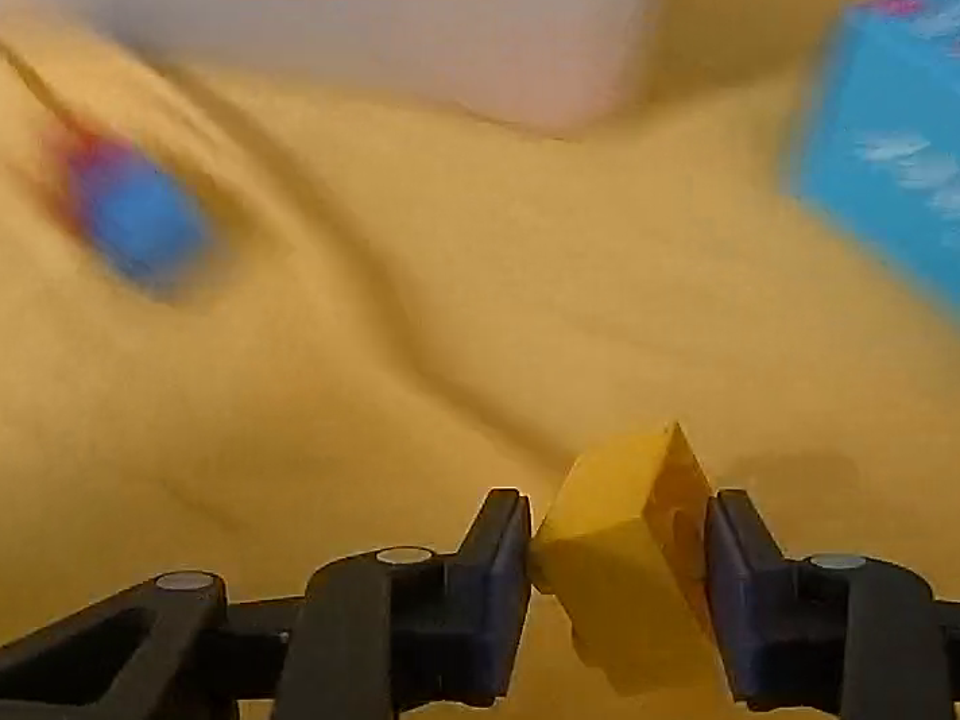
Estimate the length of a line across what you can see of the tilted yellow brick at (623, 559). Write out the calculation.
Physical size ≈ 3.6 cm
Endpoints: (614, 441), (635, 696)
Apparent size = sqrt((635 - 614)^2 + (696 - 441)^2) = 256 px
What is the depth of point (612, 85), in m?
0.27
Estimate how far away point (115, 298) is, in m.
0.21
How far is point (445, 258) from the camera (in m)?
0.24
